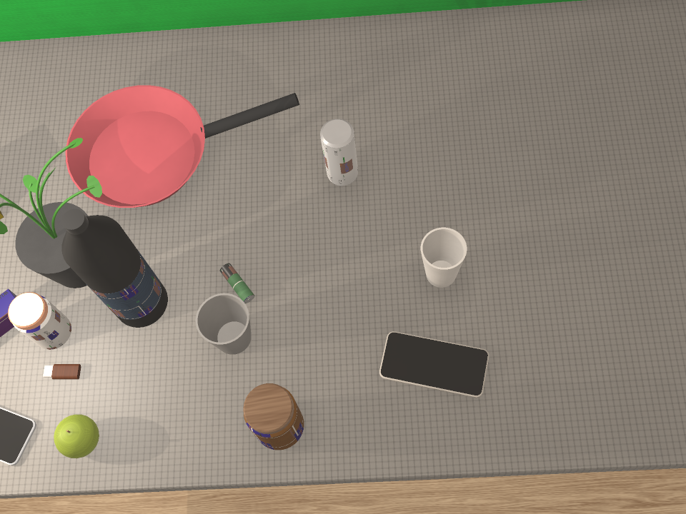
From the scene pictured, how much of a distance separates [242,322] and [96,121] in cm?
46.4

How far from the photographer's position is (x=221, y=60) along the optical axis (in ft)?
5.164

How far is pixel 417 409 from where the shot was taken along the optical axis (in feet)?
4.261

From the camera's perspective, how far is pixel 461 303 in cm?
136.0

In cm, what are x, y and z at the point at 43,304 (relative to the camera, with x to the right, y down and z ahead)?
(-44.7, 7.1, 128.6)

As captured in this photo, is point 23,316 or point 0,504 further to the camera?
point 0,504

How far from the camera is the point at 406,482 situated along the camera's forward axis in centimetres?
211.3

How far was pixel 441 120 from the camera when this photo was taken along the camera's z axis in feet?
4.899

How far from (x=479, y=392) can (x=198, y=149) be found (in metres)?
0.622

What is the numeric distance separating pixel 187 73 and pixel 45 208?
0.384 meters

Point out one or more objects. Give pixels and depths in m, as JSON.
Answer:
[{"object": "pan", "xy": [146, 143], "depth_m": 1.511}, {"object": "phone", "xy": [434, 364], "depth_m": 1.316}]

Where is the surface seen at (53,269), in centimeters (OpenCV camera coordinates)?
(-44.0, 1.9, 131.0)

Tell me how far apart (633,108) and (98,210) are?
36.61 inches

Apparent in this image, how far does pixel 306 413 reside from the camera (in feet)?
4.290

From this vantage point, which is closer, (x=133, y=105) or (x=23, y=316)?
(x=23, y=316)

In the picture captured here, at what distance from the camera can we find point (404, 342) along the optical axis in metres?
1.333

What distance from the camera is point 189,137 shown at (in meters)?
1.509

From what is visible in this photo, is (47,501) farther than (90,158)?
Yes
